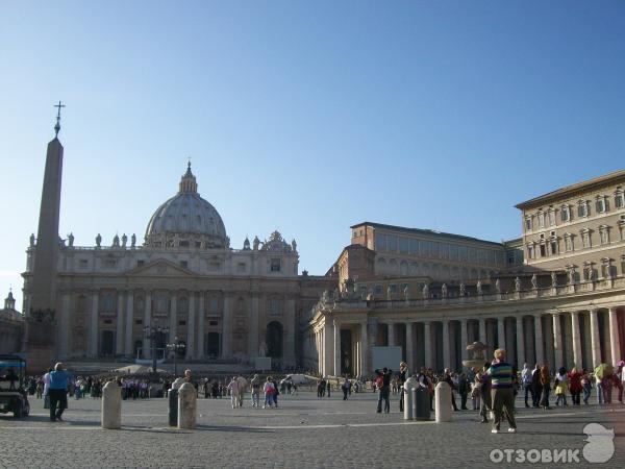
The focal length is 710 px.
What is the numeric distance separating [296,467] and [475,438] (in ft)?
17.4

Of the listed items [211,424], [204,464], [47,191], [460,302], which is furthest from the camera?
[460,302]

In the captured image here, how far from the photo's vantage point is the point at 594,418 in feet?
62.8

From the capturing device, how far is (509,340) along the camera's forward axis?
60406 mm

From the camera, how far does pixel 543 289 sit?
180 ft

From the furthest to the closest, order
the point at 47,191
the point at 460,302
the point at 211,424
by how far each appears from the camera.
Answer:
the point at 460,302
the point at 47,191
the point at 211,424

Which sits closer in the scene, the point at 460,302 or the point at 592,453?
the point at 592,453

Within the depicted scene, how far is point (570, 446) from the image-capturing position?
1310cm

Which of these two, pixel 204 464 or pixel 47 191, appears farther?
pixel 47 191

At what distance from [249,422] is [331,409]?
8.49 meters

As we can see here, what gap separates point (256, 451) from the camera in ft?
42.7

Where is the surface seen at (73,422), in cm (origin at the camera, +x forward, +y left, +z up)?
(1992, 669, -526)

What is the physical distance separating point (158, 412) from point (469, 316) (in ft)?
124

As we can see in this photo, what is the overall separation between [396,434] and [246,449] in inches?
166

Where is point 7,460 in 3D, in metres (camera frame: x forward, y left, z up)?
(11.88, 5.08, -3.76)

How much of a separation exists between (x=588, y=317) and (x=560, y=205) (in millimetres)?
17299

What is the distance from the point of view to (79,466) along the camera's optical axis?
11.1m

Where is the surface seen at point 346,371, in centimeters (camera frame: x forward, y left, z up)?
(7000, -333, -1347)

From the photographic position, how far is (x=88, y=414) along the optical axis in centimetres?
2478

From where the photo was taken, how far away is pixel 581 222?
64.1 metres

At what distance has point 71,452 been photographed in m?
12.8

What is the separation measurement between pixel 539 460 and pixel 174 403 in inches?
385

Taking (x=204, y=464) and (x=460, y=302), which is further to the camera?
(x=460, y=302)
